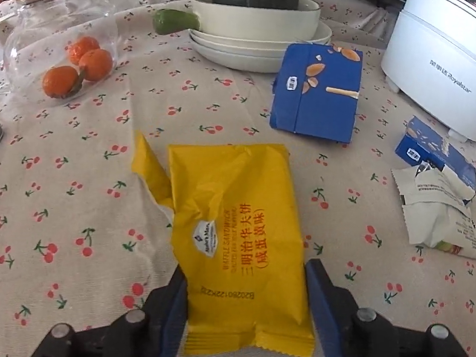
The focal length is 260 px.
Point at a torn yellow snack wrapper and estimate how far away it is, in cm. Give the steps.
Pixel: (238, 244)
Edges: (174, 254), (300, 233)
Size in the image = √((300 − 174)² + (254 − 233)²) = 128 px
Real size ≈ 6.1 cm
Depth = focal length × real size ÷ size in the image = 260 × 6.1 ÷ 128 = 12.4 cm
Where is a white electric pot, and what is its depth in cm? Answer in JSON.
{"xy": [448, 56], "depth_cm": 21.4}
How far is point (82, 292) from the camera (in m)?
0.11
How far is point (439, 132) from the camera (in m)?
0.28
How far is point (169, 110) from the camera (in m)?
0.21
